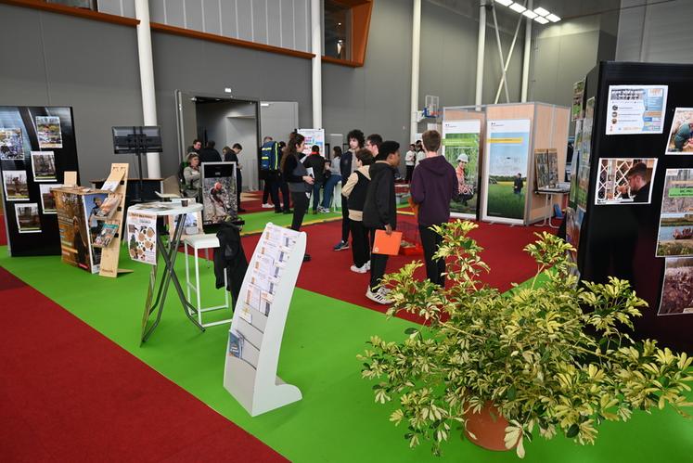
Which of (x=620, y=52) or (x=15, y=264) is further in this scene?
(x=620, y=52)

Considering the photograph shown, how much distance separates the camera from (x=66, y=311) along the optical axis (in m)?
4.21

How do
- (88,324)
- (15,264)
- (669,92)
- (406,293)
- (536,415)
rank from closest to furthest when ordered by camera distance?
1. (536,415)
2. (406,293)
3. (669,92)
4. (88,324)
5. (15,264)

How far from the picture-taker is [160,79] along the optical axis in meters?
10.1

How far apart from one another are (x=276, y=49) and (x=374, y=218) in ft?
30.6

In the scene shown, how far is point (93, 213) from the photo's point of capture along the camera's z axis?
207 inches

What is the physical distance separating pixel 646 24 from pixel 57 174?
1543 cm

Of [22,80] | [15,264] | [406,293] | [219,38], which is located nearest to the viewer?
[406,293]

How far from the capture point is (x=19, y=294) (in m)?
4.68

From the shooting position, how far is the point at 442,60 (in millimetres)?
17328

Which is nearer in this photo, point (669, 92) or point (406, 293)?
point (406, 293)

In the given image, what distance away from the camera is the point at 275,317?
2.48m

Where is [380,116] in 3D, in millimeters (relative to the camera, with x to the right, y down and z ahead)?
(1152, -3862, 15617)

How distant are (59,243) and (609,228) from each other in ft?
21.3

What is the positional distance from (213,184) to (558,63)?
58.3 feet

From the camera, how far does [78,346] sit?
11.4 feet

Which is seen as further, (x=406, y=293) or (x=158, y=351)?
(x=158, y=351)

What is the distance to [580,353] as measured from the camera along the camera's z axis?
1867 millimetres

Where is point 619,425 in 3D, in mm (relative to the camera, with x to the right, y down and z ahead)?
(1472, 1046, 2510)

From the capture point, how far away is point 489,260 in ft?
19.4

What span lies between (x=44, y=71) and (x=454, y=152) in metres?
7.65

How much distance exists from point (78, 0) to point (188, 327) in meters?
8.32

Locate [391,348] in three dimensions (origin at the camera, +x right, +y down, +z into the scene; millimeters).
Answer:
(187, 492, 1956)
